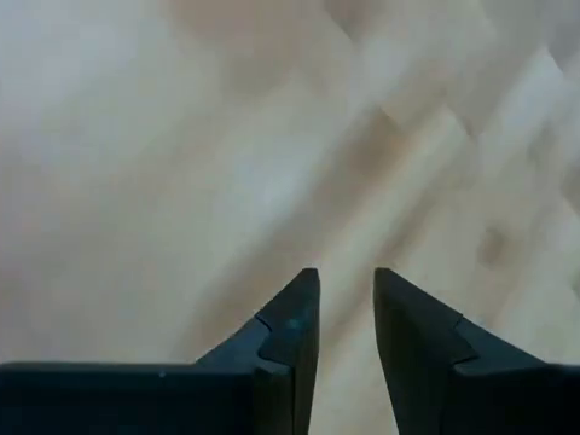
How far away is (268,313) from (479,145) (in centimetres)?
29.6

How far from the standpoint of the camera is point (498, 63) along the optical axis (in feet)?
1.086

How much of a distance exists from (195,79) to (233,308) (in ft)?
0.453

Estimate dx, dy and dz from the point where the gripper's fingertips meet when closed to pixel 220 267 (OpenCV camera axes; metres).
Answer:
(-0.057, 0.009, 0.123)

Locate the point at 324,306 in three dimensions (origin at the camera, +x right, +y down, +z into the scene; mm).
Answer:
(22, 57, 251)

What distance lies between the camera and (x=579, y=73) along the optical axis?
37.0 cm

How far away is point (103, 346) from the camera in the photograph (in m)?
0.206

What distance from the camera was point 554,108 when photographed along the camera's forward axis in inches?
13.83

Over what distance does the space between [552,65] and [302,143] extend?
0.279 m

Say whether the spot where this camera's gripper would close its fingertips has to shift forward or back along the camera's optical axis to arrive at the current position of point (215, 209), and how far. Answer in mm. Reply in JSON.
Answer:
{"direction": "forward", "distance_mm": 125}

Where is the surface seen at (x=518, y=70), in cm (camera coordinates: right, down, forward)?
(20.7, -13.3, 34.0)

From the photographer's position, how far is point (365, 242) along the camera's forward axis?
0.874 feet

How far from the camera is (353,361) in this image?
0.254 metres

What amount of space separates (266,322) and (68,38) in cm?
21.6

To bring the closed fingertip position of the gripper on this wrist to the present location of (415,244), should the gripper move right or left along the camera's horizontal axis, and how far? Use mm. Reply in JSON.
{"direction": "right", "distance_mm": 74}

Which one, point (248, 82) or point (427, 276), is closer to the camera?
point (248, 82)

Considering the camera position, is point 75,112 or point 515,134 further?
point 515,134

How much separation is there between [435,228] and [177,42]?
0.707 ft

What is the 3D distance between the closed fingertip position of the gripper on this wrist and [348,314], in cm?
15.6

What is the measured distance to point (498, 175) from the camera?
0.317 m

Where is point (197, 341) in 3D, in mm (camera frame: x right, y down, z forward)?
(-52, 70, 222)

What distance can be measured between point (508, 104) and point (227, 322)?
0.967ft

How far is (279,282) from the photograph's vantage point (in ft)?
0.796

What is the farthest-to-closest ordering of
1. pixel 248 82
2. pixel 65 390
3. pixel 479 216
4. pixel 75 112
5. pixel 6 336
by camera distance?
pixel 479 216, pixel 248 82, pixel 75 112, pixel 6 336, pixel 65 390

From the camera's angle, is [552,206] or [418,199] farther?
[552,206]

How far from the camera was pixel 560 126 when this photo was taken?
0.352 meters

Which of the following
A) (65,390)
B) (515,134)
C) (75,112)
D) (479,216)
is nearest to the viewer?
(65,390)
